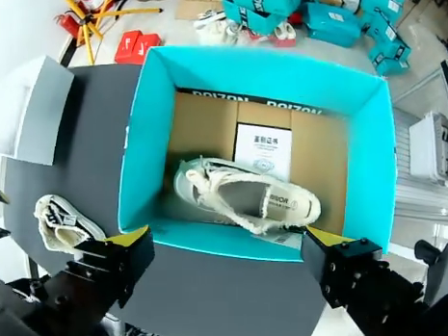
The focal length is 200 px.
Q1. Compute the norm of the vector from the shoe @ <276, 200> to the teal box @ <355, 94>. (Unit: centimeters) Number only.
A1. 24.8

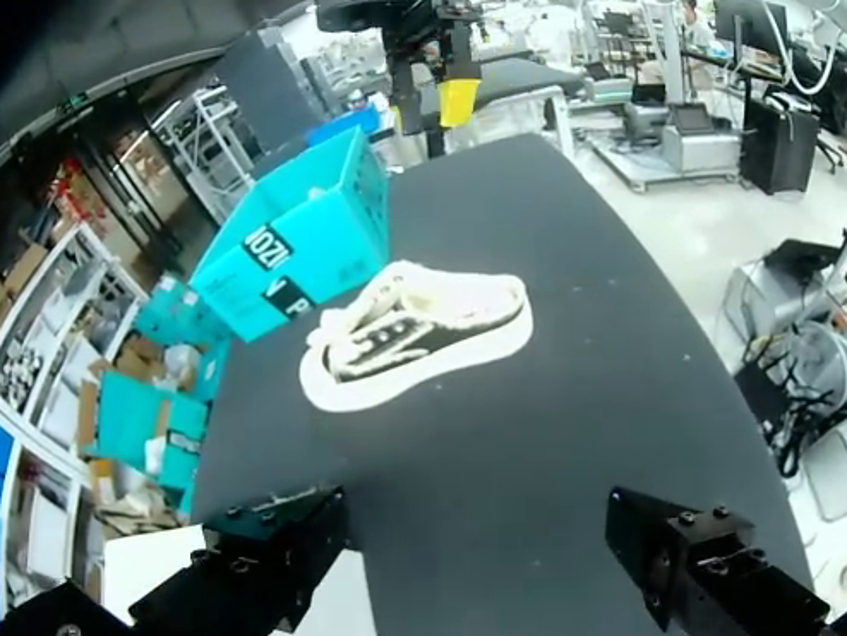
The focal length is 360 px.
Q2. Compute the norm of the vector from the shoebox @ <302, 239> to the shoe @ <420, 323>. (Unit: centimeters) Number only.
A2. 25.9

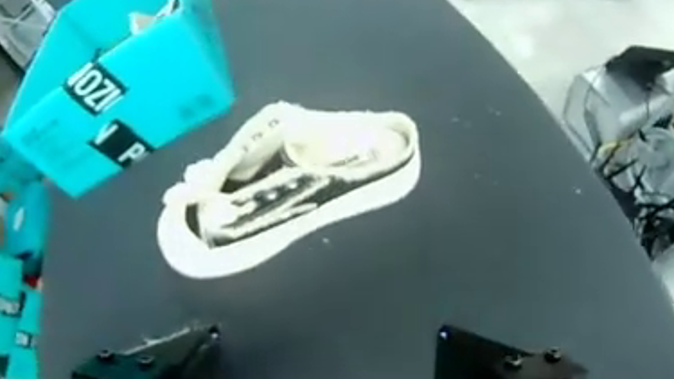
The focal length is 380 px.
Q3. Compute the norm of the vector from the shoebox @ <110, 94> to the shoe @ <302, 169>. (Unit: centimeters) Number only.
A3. 27.2

